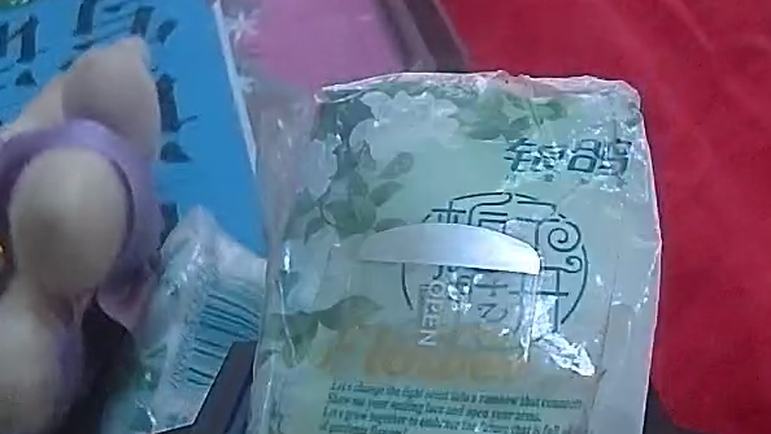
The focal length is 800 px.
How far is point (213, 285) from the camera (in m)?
0.134
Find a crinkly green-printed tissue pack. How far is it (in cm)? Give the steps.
Position in the image: (452, 333)
Endpoints: (263, 319), (650, 350)
Span in the image = √((650 − 263)² + (350 − 319)²) = 388 px
Real span ≈ 5.1 cm
Depth = focal length × real span ÷ span in the image = 800 × 5.1 ÷ 388 = 10.5 cm
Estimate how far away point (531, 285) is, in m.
0.102
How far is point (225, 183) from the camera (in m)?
0.204
